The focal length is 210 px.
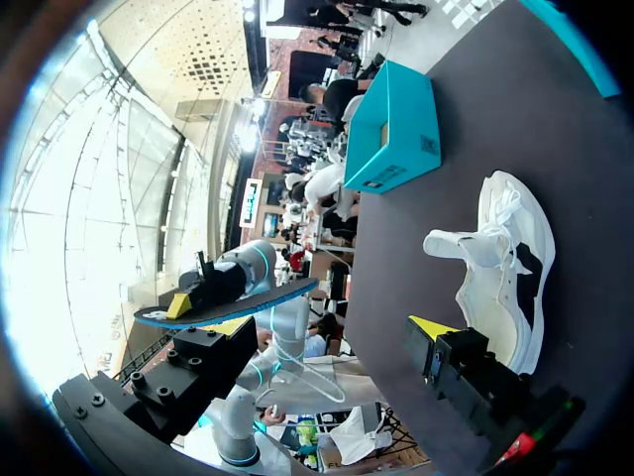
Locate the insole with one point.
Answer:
[241,304]

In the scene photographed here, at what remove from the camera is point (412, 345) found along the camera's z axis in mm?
101

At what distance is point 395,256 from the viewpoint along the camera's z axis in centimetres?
59.1

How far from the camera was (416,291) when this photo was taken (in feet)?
1.521

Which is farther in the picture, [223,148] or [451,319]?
[223,148]

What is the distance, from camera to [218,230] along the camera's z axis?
6140mm

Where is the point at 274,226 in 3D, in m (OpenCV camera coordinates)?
(-1.780, -0.547, 6.397)

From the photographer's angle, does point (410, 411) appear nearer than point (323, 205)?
Yes

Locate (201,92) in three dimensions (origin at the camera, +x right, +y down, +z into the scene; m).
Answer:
(-3.870, -4.505, 4.064)

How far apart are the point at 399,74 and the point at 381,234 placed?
51.3 cm

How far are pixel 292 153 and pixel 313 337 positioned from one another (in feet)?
15.290

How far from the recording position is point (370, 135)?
29.48 inches

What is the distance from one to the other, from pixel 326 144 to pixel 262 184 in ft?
9.413

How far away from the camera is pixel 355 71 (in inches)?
122.10

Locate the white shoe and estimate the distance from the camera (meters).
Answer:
(501, 263), 0.161 meters

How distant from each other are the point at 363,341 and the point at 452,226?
0.561 metres

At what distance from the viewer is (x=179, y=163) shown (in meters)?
4.568

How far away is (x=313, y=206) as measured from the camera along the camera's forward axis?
2.611m

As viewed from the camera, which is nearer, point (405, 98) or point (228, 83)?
point (405, 98)
